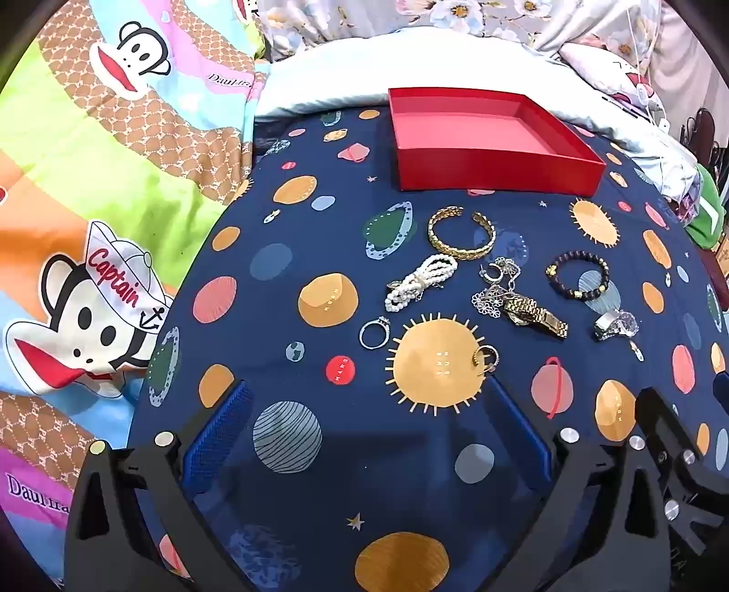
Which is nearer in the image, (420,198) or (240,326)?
(240,326)

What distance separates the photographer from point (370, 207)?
260 mm

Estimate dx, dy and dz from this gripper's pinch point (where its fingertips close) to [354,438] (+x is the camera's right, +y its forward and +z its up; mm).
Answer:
(-6, 23, -50)

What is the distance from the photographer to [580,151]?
0.232 m

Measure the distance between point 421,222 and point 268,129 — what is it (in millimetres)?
415

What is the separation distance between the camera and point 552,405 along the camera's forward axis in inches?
5.65

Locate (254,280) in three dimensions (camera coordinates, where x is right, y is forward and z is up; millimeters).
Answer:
(-95, 230, 14)

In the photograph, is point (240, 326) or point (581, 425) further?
point (240, 326)

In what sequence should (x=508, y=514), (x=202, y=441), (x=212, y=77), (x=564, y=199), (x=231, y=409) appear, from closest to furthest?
(x=202, y=441) → (x=231, y=409) → (x=508, y=514) → (x=564, y=199) → (x=212, y=77)

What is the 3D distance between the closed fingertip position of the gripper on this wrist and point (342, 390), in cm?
5.0

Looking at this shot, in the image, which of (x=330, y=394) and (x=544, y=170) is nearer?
(x=330, y=394)

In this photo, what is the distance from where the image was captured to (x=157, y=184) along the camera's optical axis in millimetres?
282

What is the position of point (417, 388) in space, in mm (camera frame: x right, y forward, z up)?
(33, 166, -57)

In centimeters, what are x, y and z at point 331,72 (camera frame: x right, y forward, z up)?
(-7.7, 49.4, 51.8)

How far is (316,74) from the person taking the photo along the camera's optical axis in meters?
0.499

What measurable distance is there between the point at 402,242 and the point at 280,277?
0.106 metres

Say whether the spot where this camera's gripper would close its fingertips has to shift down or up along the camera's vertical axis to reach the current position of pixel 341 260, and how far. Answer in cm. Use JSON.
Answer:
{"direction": "up", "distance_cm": 6.4}

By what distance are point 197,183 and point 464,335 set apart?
0.394 meters

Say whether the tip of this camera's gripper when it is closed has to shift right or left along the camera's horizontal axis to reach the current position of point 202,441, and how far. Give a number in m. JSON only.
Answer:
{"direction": "left", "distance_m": 0.049}

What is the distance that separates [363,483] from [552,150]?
44.5 centimetres

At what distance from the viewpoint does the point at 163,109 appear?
299 mm

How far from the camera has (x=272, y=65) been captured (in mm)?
688

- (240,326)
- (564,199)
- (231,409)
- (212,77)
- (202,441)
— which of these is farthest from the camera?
(212,77)

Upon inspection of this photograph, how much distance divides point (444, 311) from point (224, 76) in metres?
0.685

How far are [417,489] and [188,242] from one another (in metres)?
0.367

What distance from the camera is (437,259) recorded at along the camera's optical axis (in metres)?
0.214

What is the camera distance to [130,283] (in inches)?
9.52
